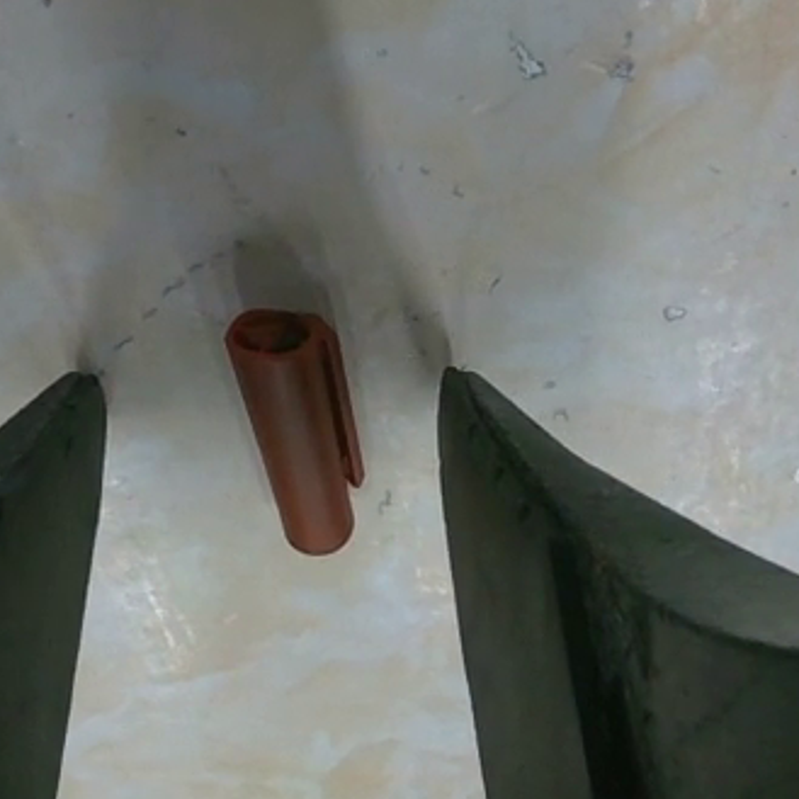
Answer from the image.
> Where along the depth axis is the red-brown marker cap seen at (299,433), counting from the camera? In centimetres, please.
14.5cm
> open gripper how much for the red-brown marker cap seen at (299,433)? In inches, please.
0.6in
